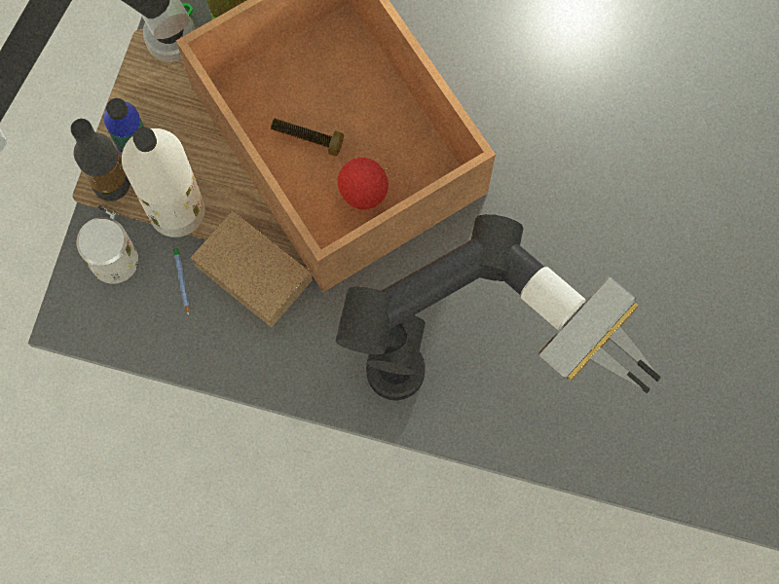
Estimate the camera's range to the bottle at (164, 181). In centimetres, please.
203
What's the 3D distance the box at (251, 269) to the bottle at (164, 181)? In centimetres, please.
23
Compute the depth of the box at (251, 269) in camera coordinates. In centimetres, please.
219
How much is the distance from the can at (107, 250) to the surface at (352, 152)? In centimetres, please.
41
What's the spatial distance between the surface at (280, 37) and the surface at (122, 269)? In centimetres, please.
45
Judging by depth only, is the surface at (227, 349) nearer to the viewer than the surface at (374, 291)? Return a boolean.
false
